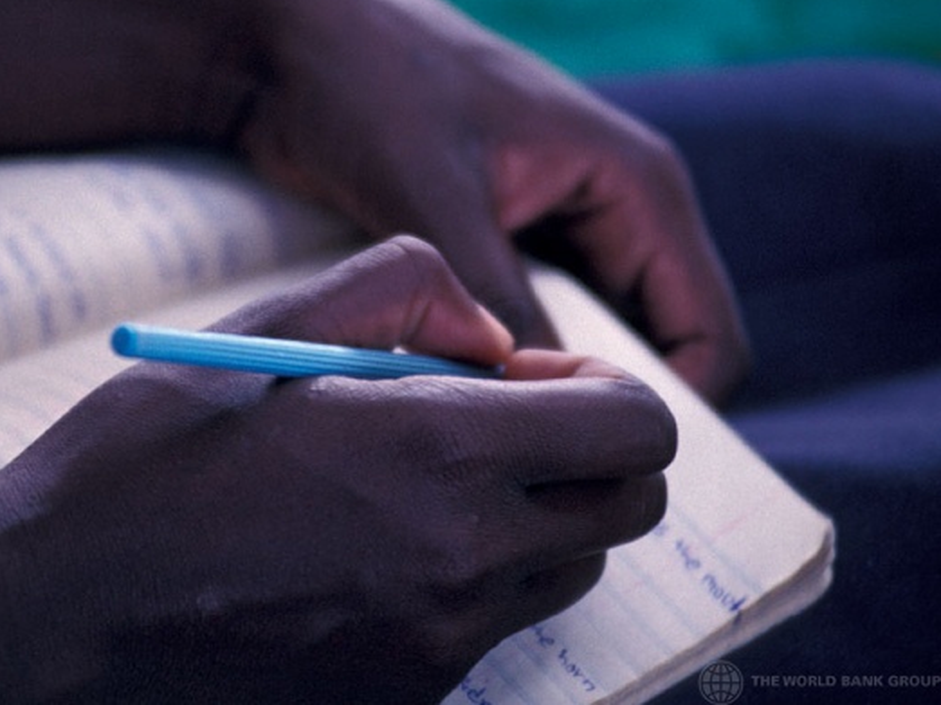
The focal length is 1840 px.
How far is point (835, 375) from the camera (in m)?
0.642
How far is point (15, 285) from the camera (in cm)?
54.3
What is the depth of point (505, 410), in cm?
44.0
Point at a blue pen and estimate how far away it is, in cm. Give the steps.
Pixel: (282, 356)
Edge pixels: (112, 341), (498, 374)
Size in the image = √((498 - 112)² + (374 - 341)²) = 387 px
True size ≈ 9.0 cm
Depth = focal length · true size / size in the image = 1840 · 9.0 / 387 = 42.8 cm
